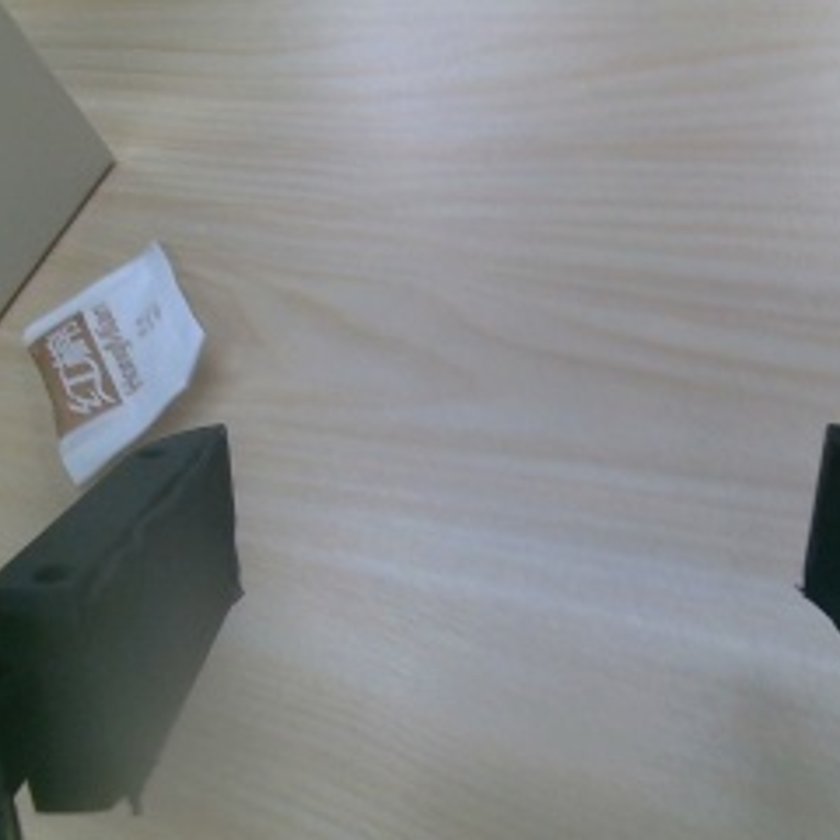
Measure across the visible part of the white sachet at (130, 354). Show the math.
True size ≈ 4.6 cm
Edges: (53, 404), (191, 315)
Size in the image = sqrt((191 - 53)^2 + (404 - 315)^2) = 164 px
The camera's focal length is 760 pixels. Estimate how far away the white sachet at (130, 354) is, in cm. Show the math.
Depth = focal length * true size / size in the image = 760 * 4.6 / 164 = 21.3 cm
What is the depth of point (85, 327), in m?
0.22
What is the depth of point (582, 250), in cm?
19.9
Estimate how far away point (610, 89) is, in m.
0.23
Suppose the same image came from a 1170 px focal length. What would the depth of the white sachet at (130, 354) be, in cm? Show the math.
Depth = focal length * true size / size in the image = 1170 * 4.6 / 164 = 32.8 cm
